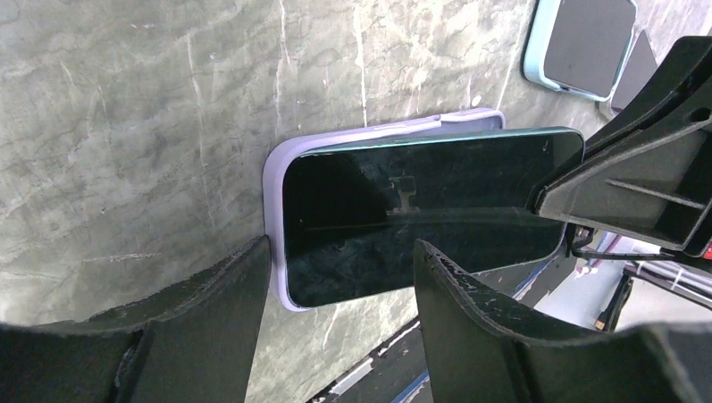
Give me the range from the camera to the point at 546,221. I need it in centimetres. Somewhere near 19.9 cm.
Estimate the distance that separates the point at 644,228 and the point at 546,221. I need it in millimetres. Looks like 52 mm.
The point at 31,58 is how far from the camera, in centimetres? Close to 9.3 cm.
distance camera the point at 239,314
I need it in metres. Roughly 0.109 m from the viewpoint.
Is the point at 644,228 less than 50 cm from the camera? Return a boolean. True
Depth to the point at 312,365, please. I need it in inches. Roughly 8.0 in from the viewpoint.
